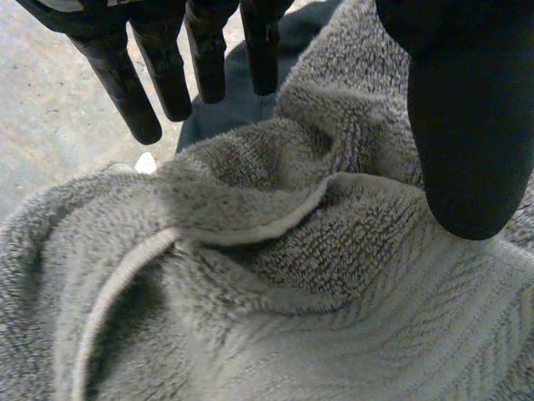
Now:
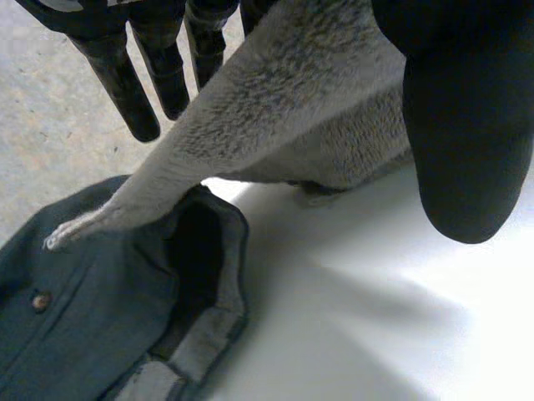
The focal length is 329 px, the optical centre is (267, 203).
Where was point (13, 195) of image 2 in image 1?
[128, 132]
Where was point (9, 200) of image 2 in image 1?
[125, 137]
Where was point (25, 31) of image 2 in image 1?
out of view
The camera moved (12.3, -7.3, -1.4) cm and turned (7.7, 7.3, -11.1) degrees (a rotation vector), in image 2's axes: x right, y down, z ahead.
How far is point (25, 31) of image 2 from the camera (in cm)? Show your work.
Same point in image 1: out of view, so can't triangulate
Estimated depth ≈ 44.3 cm
